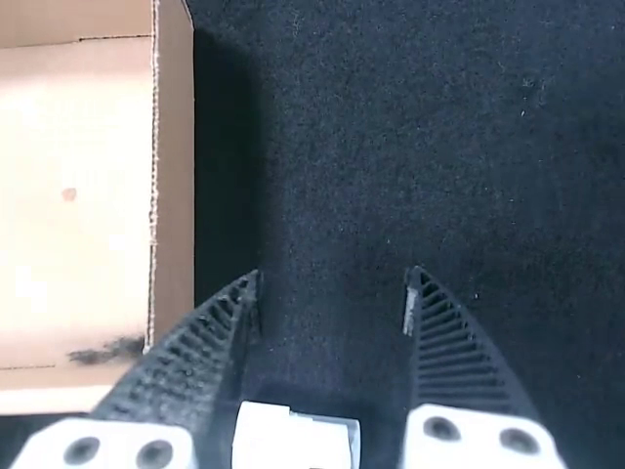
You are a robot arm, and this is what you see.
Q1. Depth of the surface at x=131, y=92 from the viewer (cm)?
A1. It's roughly 19.0 centimetres from the lens.

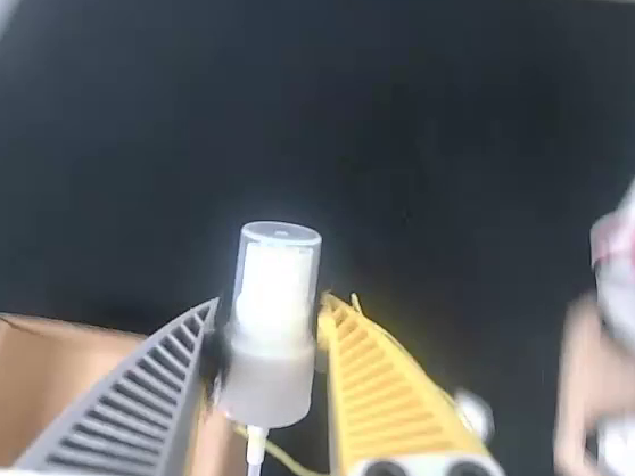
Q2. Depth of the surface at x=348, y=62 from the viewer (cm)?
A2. It's roughly 44.6 centimetres from the lens.

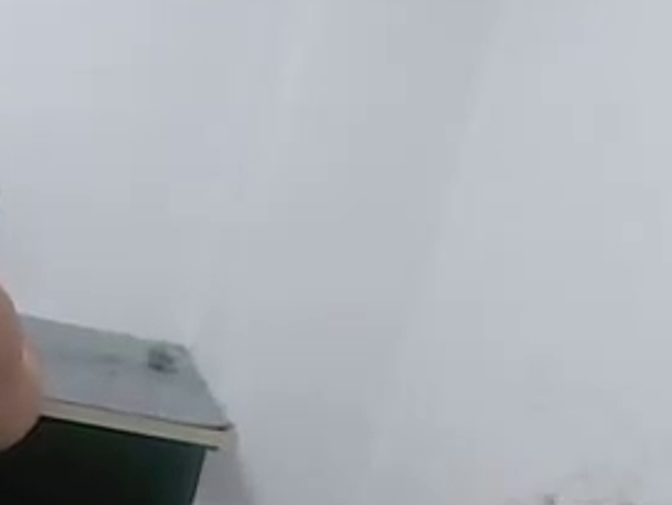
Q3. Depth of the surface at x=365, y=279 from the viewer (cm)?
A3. It's roughly 176.5 centimetres from the lens.

